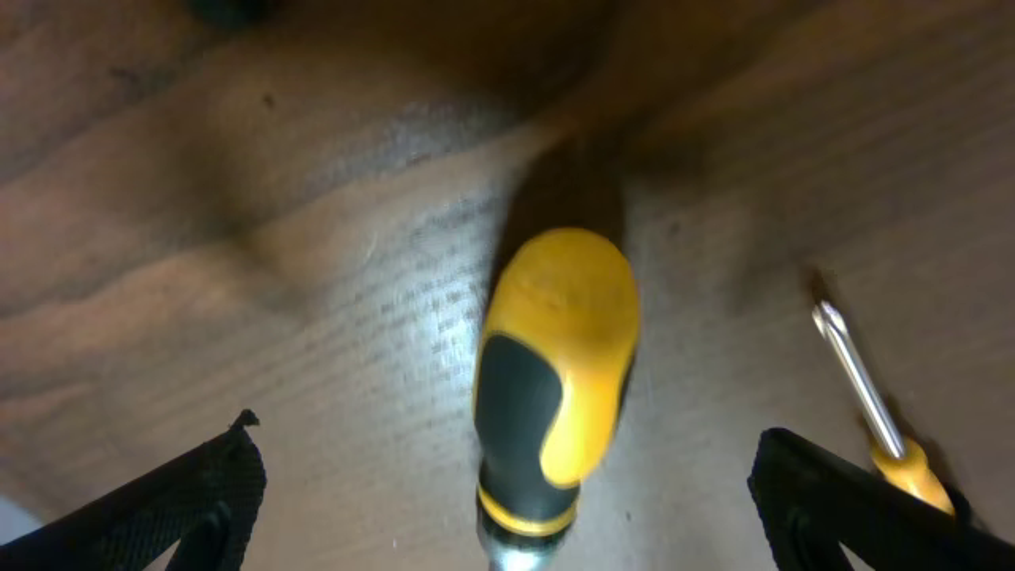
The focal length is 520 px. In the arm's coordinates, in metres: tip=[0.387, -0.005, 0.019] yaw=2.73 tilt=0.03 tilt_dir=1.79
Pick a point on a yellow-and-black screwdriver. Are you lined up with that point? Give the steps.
Yellow-and-black screwdriver: at (559, 341)
Where the gripper would land: (501, 459)
Offset right in the image: about 0.010 m
Offset up in the image: about 0.027 m
Image right, in the arm's axes = (cos(yaw), sin(yaw)) = (cos(2.73), sin(2.73)) = (-0.916, 0.400)
Image up, in the arm's axes = (-sin(yaw), cos(yaw)) = (-0.400, -0.916)
Move = offset right * image right + offset up * image up = 0.010 * (-0.916, 0.400) + 0.027 * (-0.400, -0.916) = (-0.020, -0.021) m
New position = tip + move = (0.387, -0.005) + (-0.020, -0.021) = (0.367, -0.026) m
Distance to move = sqrt((-0.020)^2 + (-0.021)^2) = 0.029 m
Lined up (within 0.02 m)? 0.029 >= 0.02, so no
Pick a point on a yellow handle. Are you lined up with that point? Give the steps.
Yellow handle: at (907, 473)
Where the gripper would land: (501, 459)
Offset right in the image: about 0.097 m
Offset up in the image: about -0.021 m
Image right, in the arm's axes = (cos(yaw), sin(yaw)) = (cos(2.73), sin(2.73)) = (-0.916, 0.400)
Image up, in the arm's axes = (-sin(yaw), cos(yaw)) = (-0.400, -0.916)
Move = offset right * image right + offset up * image up = 0.097 * (-0.916, 0.400) + (-0.021) * (-0.400, -0.916) = (-0.080, 0.058) m
New position = tip + move = (0.387, -0.005) + (-0.080, 0.058) = (0.307, 0.053) m
Distance to move = sqrt((-0.080)^2 + 0.058^2) = 0.099 m
Lined up (within 0.02 m)? 0.099 >= 0.02, so no
